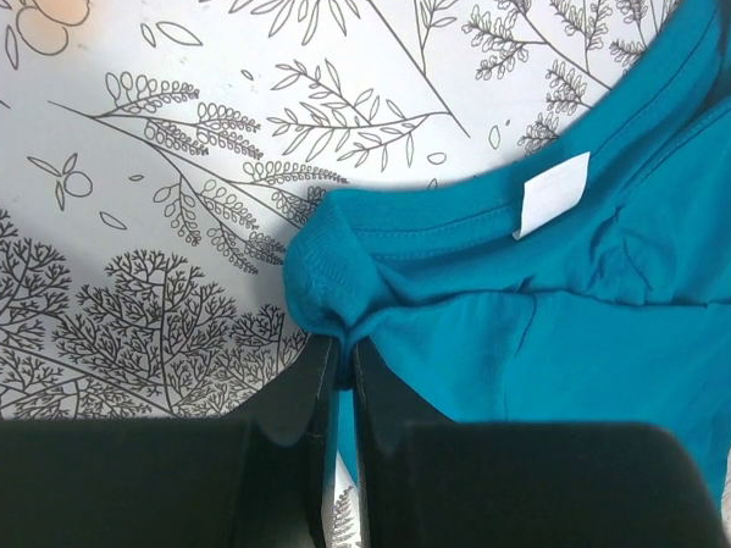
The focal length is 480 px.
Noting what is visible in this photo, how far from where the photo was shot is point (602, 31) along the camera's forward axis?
0.147 m

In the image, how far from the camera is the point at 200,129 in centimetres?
11.0

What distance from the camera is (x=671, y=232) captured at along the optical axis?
198 millimetres

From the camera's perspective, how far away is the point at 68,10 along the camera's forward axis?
0.091 m

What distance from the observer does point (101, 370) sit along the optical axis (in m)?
0.124

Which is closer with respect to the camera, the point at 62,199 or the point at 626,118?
the point at 62,199

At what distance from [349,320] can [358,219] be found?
0.029 meters

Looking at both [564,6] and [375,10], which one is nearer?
[375,10]

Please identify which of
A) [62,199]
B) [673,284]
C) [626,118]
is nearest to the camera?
[62,199]

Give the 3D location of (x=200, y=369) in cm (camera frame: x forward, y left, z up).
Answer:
(13.6, 4.8, -2.8)

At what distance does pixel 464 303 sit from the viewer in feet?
0.531

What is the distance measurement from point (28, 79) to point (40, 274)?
0.139 feet

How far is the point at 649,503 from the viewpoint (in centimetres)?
3.0

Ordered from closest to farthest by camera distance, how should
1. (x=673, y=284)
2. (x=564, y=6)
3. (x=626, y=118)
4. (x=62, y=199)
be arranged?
(x=62, y=199) < (x=564, y=6) < (x=626, y=118) < (x=673, y=284)

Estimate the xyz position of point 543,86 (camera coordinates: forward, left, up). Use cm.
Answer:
(14.7, -5.4, 5.7)

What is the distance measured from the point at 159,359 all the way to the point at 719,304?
10.11 inches

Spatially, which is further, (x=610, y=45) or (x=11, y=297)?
(x=610, y=45)

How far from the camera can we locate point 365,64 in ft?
0.396

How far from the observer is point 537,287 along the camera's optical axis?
18.0 cm

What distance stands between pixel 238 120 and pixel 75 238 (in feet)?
0.154

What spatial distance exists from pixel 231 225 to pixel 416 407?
68 millimetres

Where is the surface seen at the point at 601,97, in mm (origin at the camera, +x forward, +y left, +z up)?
(158, -77, 58)

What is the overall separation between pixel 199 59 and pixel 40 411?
9.8 centimetres
